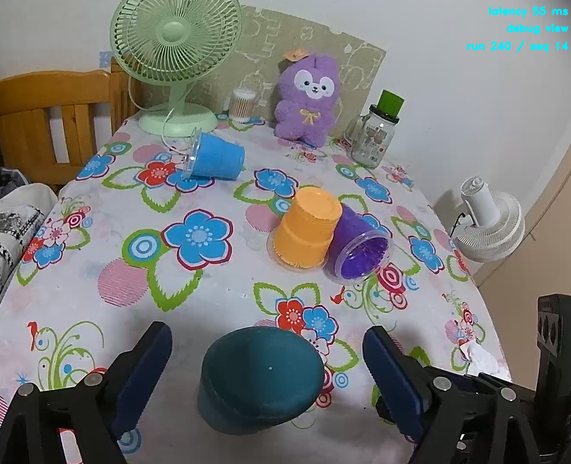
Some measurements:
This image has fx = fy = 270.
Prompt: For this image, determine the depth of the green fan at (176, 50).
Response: 32.1 cm

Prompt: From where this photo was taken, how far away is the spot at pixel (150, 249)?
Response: 27.1 cm

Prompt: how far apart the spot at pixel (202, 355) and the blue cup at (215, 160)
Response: 26.0 cm

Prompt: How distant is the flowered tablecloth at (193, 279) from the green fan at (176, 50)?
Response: 35.1 cm

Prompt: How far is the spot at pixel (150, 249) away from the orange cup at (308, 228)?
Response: 17.5 cm

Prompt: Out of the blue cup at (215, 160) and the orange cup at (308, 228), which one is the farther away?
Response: The blue cup

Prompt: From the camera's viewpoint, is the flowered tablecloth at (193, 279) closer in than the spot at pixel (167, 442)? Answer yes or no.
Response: No

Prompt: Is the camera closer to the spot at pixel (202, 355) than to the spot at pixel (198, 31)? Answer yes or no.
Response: Yes

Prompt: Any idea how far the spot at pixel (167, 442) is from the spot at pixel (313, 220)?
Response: 24.3 cm

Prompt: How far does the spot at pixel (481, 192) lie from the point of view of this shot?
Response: 65.0 cm

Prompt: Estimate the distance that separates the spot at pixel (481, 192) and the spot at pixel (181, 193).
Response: 80.9 cm

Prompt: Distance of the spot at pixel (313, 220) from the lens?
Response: 26.6 cm

